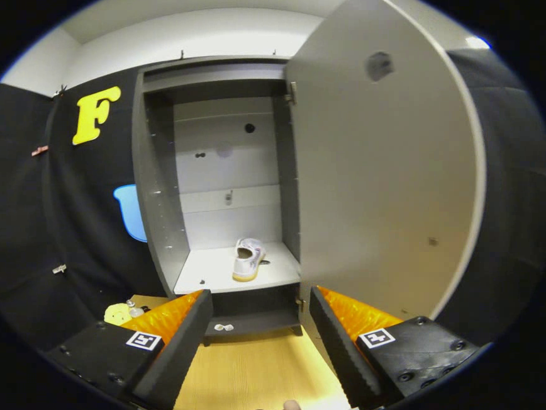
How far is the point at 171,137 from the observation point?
0.579 meters

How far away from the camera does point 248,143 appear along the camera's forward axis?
26.23 inches

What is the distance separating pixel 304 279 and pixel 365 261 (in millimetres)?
247

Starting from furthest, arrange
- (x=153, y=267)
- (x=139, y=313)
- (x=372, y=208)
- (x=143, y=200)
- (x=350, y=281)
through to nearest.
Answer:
(x=153, y=267) → (x=139, y=313) → (x=143, y=200) → (x=350, y=281) → (x=372, y=208)

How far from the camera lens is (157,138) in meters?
0.463

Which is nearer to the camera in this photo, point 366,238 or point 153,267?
point 366,238

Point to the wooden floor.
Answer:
(258, 373)

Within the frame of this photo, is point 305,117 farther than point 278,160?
No

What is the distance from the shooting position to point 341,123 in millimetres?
272

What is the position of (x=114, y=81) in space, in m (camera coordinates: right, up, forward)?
(-0.757, 0.694, 0.586)

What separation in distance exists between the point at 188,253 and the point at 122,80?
975 millimetres

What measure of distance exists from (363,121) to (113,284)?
1.137 m

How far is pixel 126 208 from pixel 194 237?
341 millimetres

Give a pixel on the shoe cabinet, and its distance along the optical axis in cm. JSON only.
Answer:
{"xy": [157, 190], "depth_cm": 45.4}

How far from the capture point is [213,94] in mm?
522

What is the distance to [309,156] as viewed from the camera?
387 mm

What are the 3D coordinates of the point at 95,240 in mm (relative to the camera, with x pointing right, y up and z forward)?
(-781, -182, 651)

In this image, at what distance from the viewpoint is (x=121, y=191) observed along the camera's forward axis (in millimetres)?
684

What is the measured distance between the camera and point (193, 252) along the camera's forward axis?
66.0cm
